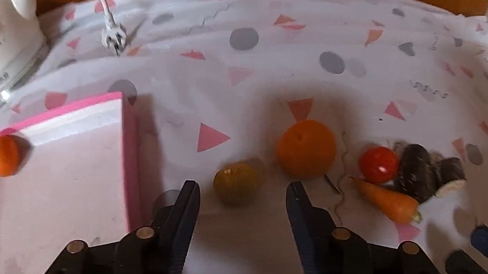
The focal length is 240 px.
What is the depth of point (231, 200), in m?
0.145
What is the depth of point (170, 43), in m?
0.237
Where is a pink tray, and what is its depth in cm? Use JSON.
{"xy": [59, 191], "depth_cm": 14.4}
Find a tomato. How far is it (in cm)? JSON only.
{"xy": [378, 164], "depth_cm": 15.1}
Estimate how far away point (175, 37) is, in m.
0.246
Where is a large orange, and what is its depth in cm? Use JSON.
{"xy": [306, 148], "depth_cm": 14.8}
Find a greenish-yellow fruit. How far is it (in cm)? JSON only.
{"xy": [237, 182], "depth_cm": 14.2}
